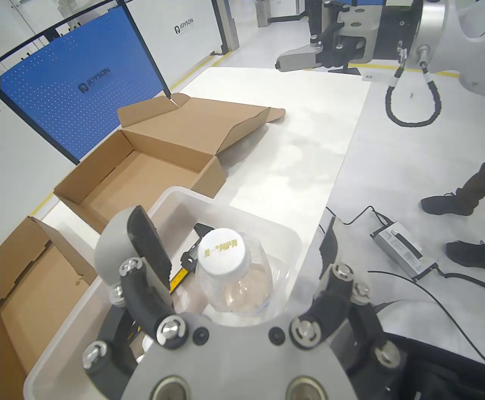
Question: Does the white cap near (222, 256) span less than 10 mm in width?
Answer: Nope

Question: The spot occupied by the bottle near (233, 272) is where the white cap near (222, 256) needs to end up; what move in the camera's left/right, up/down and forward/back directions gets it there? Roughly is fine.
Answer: 6 mm to the right; 9 mm down; 3 mm back

